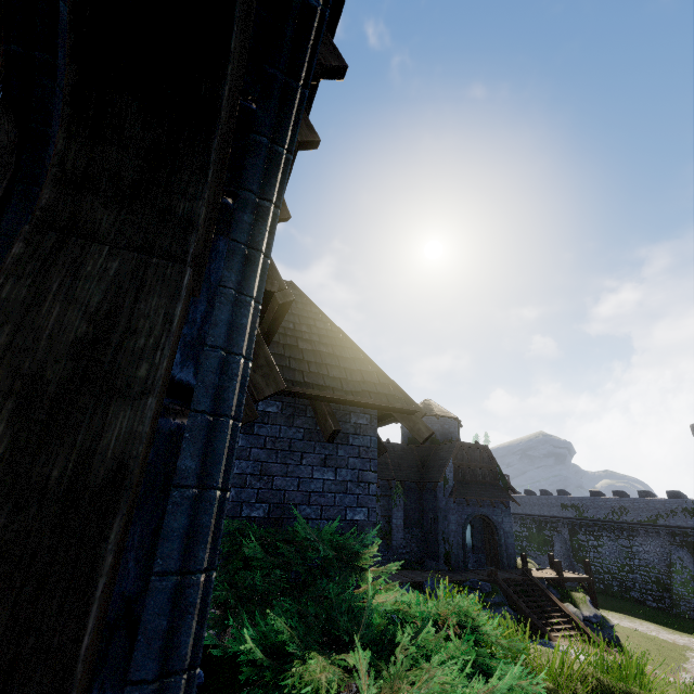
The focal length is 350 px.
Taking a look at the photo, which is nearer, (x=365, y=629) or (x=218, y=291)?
(x=218, y=291)

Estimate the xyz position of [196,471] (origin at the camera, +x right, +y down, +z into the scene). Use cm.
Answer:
(-37, 31, 87)

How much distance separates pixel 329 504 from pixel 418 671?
10.8 feet

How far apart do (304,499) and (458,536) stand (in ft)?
81.8

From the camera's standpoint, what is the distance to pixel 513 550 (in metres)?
26.8

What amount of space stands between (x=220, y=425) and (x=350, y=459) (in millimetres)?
5086

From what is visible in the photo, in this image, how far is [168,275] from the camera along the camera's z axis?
87 cm

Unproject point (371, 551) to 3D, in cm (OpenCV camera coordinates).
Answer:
(27, 230, 390)

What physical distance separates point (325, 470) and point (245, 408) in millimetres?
1871

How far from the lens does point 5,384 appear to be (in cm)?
68

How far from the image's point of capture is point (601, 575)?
41.0 m

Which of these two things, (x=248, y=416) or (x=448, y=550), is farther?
(x=448, y=550)

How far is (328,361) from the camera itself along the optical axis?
613 centimetres

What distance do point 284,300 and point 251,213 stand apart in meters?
1.57

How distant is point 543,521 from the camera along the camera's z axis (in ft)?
160

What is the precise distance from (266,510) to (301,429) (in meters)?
1.25

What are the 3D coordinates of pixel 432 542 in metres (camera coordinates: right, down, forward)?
(6.55, 15.06, 26.70)

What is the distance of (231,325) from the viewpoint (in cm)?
104

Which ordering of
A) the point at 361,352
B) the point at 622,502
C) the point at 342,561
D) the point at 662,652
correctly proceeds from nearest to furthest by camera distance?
the point at 342,561
the point at 361,352
the point at 662,652
the point at 622,502

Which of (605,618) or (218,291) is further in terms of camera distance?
(605,618)

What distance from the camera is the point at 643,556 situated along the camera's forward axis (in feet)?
123

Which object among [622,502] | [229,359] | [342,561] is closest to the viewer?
[229,359]

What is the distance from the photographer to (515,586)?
23.4 meters
